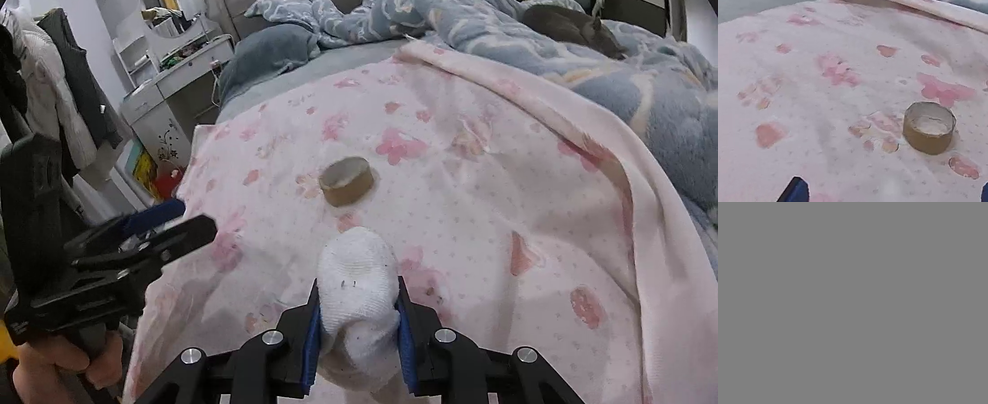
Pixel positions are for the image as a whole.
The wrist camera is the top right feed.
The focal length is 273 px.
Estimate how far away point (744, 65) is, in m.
0.305
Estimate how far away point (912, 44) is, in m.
0.378
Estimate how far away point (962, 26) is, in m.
0.340
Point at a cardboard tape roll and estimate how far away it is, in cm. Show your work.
Position in the image: (929, 128)
Opposite edges: (902, 123), (954, 132)
Size in the image = √((954 − 902)² + (132 − 123)²) = 53 px
Real size ≈ 4.4 cm
Distance = focal length × real size / size in the image = 273 × 4.4 / 53 = 22.7 cm
